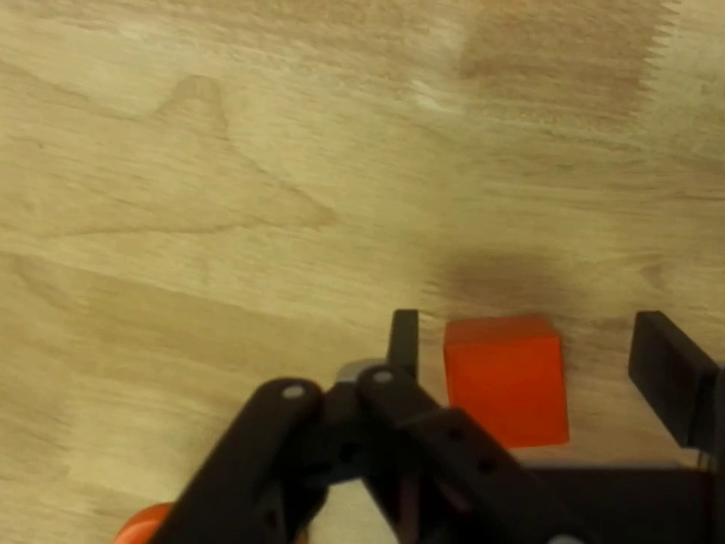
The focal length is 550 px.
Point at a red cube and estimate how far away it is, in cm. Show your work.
Position in the image: (510, 389)
Opposite edges: (446, 387), (564, 377)
Size in the image = √((564 - 446)² + (387 - 377)²) = 118 px
Actual size ≈ 3.3 cm
Distance from the camera = focal length · actual size / size in the image = 550 · 3.3 / 118 = 15.4 cm
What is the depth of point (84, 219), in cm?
18.5
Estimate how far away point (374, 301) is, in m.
0.183
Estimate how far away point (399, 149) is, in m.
0.175
